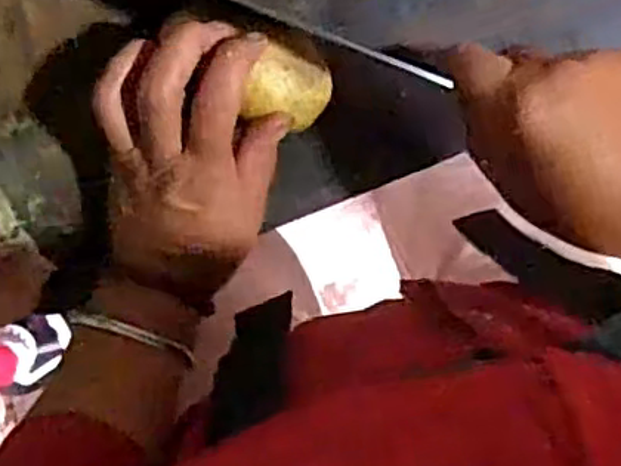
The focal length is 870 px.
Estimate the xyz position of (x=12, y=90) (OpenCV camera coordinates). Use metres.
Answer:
(-0.166, -0.079, 0.467)

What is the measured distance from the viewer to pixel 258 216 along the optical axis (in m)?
0.45

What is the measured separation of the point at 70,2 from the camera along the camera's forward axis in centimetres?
46.2

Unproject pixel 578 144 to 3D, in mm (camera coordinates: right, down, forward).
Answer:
(108, -37, 367)

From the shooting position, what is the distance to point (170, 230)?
43.6 cm

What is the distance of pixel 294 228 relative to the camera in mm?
1284

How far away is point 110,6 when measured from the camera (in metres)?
0.47

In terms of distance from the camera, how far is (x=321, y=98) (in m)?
0.44

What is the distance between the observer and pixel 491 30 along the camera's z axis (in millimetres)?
492

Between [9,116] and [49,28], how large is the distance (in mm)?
53

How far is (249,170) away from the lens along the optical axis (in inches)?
17.18

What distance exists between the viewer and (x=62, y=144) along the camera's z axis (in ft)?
1.58

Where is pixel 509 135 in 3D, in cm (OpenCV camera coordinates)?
(8.1, -4.1, 37.1)

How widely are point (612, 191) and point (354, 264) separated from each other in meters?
0.93
